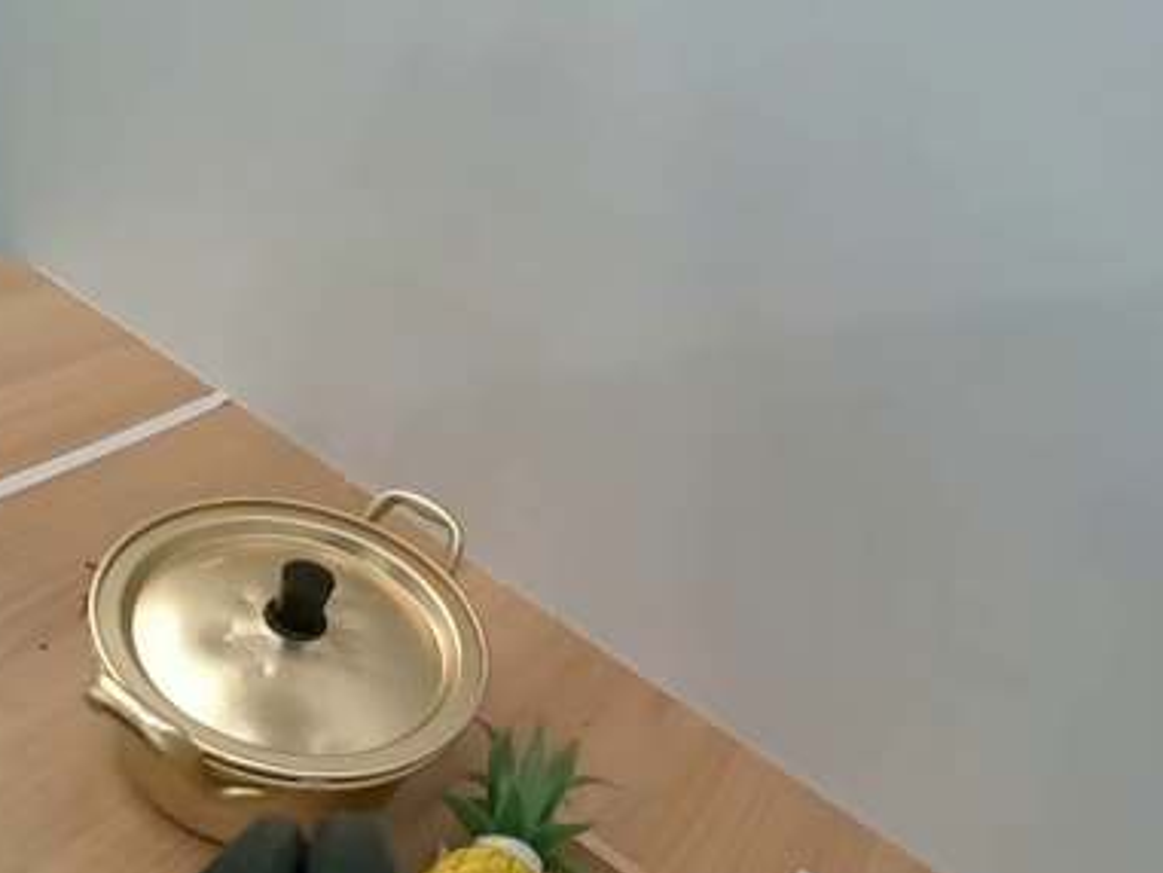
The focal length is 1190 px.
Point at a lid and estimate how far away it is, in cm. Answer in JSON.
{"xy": [282, 630], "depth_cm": 49.2}
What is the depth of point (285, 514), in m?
0.56
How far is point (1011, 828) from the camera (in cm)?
57.4
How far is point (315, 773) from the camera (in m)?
0.44
